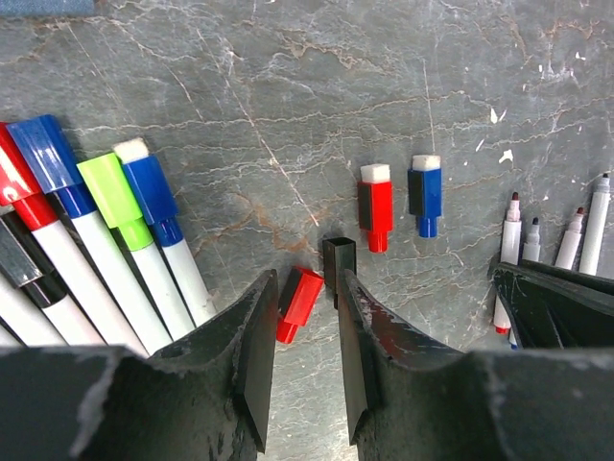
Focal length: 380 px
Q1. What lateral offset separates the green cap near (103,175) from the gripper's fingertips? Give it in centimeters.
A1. 6.7 centimeters to the left.

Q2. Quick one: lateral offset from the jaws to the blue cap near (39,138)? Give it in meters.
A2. 0.083 meters to the left.

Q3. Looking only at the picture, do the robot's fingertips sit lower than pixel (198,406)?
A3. No.

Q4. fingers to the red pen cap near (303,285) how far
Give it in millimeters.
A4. 14 millimeters.

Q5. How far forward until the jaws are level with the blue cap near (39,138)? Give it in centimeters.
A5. 1.6 centimeters.

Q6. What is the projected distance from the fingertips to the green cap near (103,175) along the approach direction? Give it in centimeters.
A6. 1.3 centimeters.

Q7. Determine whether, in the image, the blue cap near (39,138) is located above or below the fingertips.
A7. Above.

